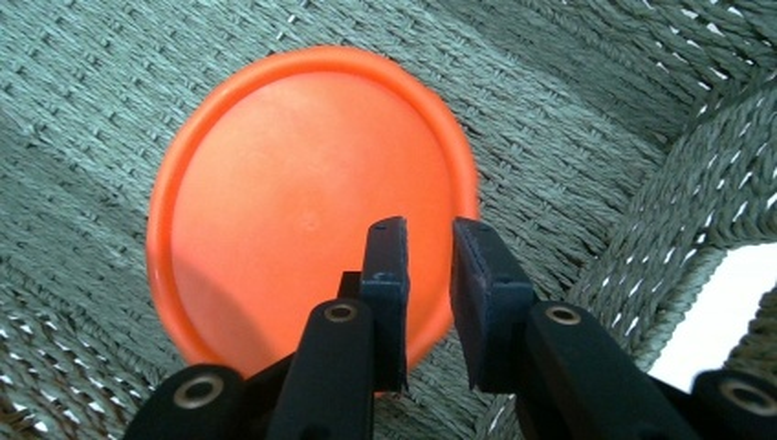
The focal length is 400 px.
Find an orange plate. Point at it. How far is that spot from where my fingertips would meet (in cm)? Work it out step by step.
Where the fingertips would meet: at (419, 243), depth ≈ 11.2 cm
Orange plate: at (319, 149), depth ≈ 17.8 cm
Ahead = object depth − fingertip depth = 17.8 − 11.2 = 6.6 cm
Right of the fingertips ≈ -3.9 cm
Down from the fingertips ≈ -3.8 cm
Straight-line distance = √(ahead² + right² + down²) = √(6.6² + (-3.9)² + (-3.8)²) = 8.6 cm
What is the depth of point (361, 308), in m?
0.072
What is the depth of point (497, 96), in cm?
19.4
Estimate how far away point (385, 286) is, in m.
0.075
